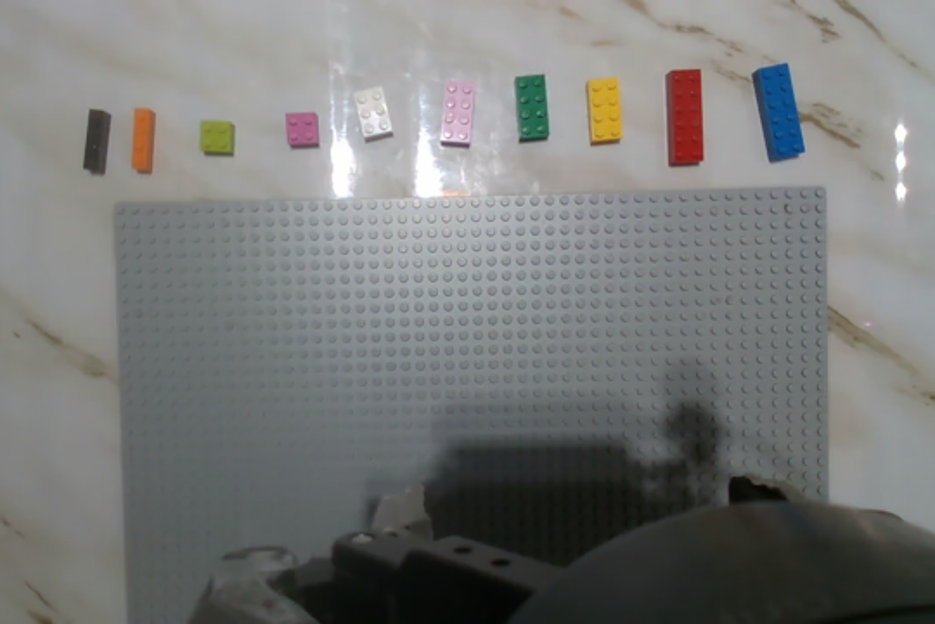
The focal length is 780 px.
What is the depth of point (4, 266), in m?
0.425
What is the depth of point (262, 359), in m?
0.425
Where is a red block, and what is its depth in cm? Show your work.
Position in the image: (681, 78)
Opposite edges: (682, 69), (686, 163)
Apparent size = sqrt((686 - 682)**2 + (163 - 69)**2) = 94 px
Physical size ~ 4.9 cm
Distance = focal length * physical size / apparent size = 780 * 4.9 / 94 = 40.7 cm
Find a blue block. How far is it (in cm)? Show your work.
Position in the image: (778, 110)
Opposite edges: (769, 66), (787, 158)
Apparent size = sqrt((787 - 769)**2 + (158 - 66)**2) = 94 px
Physical size ~ 4.9 cm
Distance = focal length * physical size / apparent size = 780 * 4.9 / 94 = 40.7 cm
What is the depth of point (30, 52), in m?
0.423
